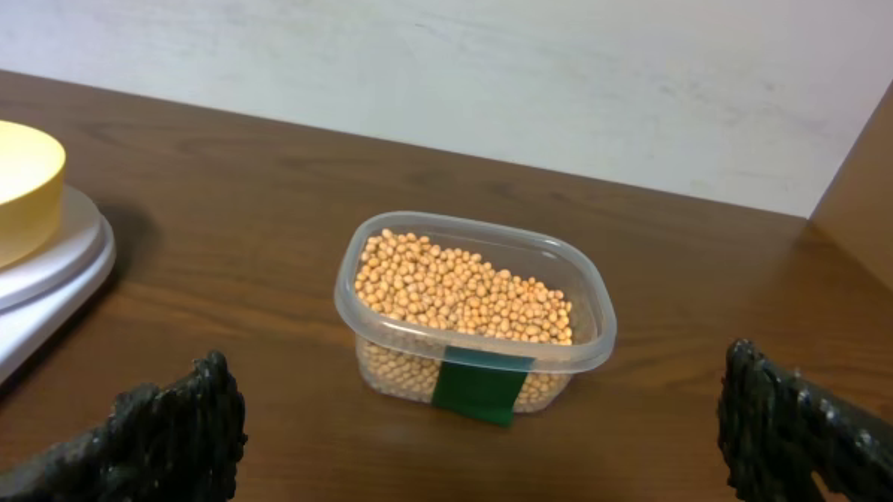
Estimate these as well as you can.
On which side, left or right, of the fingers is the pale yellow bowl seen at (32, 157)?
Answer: Relative to my fingers, the pale yellow bowl seen at (32, 157) is on my left.
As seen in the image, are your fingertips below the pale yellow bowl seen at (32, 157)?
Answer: Yes.
